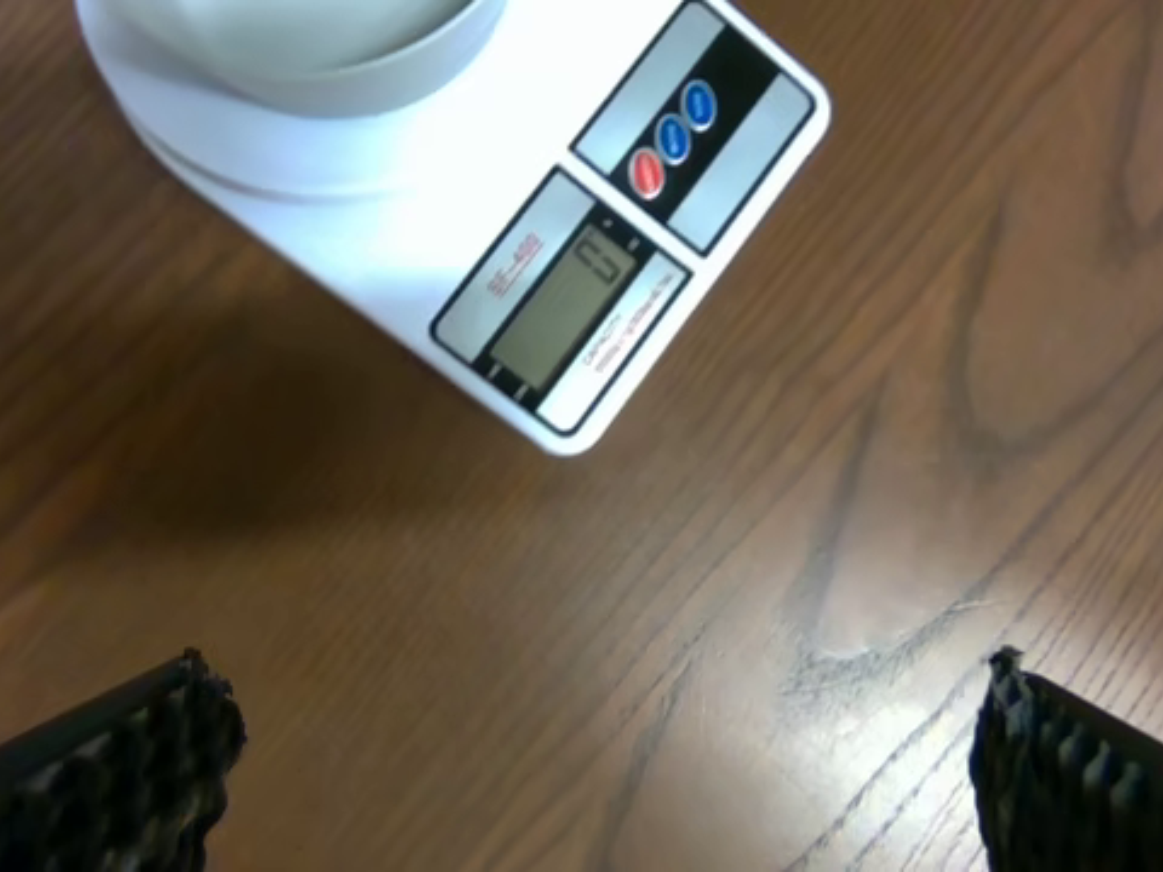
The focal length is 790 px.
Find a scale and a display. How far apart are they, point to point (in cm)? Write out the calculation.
Scale: pixel (522, 216), depth ≈ 24.4 cm
Display: pixel (592, 270), depth ≈ 24.8 cm
Gap across the image ≈ 2.7 cm
Depth gap = 24.8 - 24.4 = 0.4 cm
Distance = sqrt(gap across the image^2 + depth gap^2) = sqrt(2.7^2 + 0.4^2) = 2.7 cm
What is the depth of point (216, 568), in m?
0.250
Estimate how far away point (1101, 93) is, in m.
0.284
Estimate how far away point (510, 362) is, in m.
0.243
